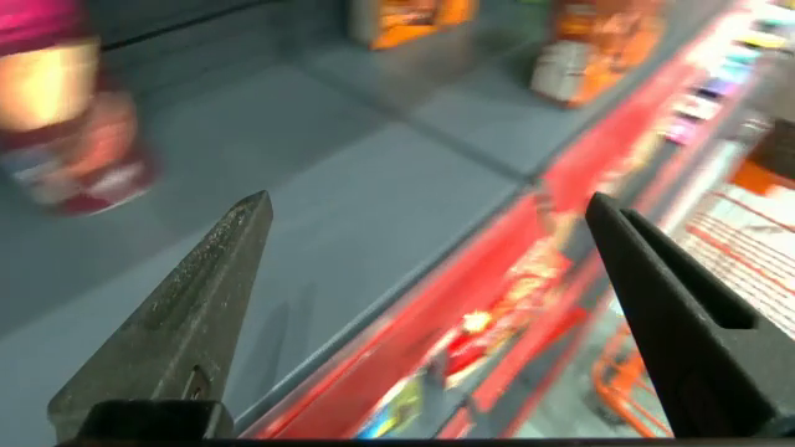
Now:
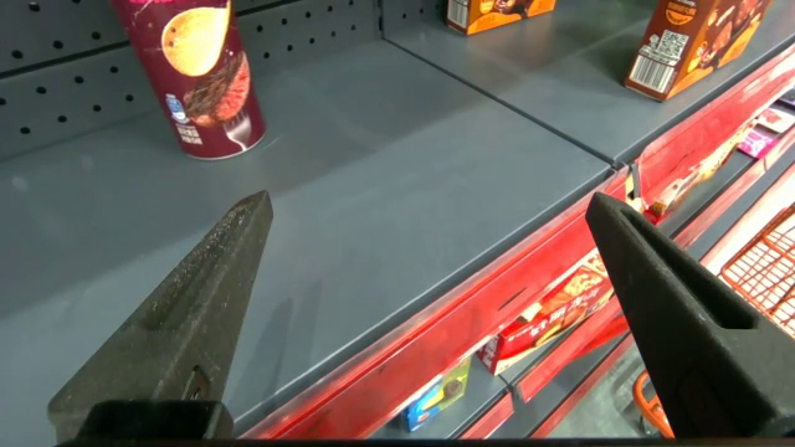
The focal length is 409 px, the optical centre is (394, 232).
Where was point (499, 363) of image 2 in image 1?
[449, 378]
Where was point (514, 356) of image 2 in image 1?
[465, 369]
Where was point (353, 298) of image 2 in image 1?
[242, 363]
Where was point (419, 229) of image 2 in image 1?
[318, 273]
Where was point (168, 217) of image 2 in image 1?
[33, 286]
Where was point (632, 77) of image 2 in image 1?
[542, 86]
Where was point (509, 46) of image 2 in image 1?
[421, 60]
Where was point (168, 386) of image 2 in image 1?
on the gripper
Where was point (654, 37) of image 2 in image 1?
[553, 48]
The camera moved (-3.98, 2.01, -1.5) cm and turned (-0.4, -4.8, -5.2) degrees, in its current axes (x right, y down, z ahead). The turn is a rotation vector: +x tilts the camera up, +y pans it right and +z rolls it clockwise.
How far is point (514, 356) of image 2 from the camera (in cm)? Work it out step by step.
Match in image 1: (465, 369)
Lens distortion: small
Without the rotation = (465, 369) rotated by (0.4, 4.8, 5.2) degrees = (488, 376)
Disparity in x = 488 - 514 = -26 px
Pixels from centre = 488 - 394 = 94 px
Depth = (focal length · move right - pixels from centre · move ahead) / disparity = (409 · (-3.98) - 94 · (-1.5)) / (-26) = (-1627.82 - (-141)) / (-26) = -1486.82 / (-26) = 57.2 cm
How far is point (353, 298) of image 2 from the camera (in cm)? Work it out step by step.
Match in image 1: (242, 363)
Lens distortion: small
Without the rotation = (242, 363) rotated by (0.4, 4.8, 5.2) degrees = (269, 344)
Disparity in x = 269 - 353 = -84 px
Pixels from centre = 269 - 394 = -125 px
Depth = (focal length · move right - pixels from centre · move ahead) / disparity = (409 · (-3.98) - (-125) · (-1.5)) / (-84) = (-1627.82 - 187.5) / (-84) = -1815.32 / (-84) = 21.6 cm
